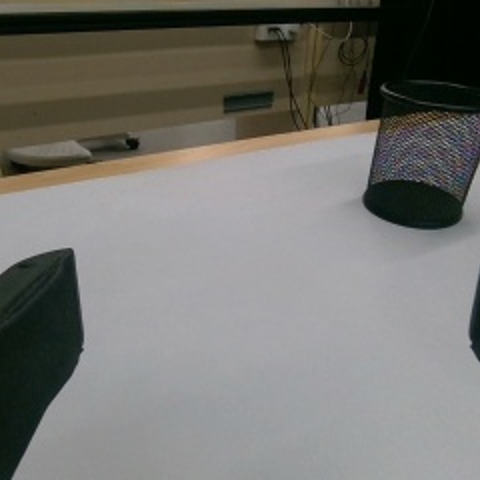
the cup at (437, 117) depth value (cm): 30
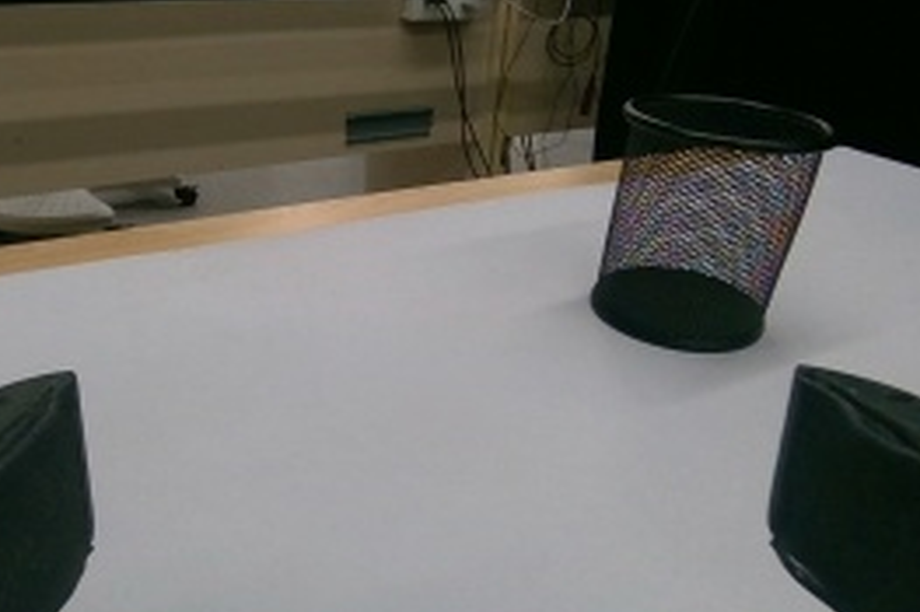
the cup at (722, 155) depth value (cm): 30
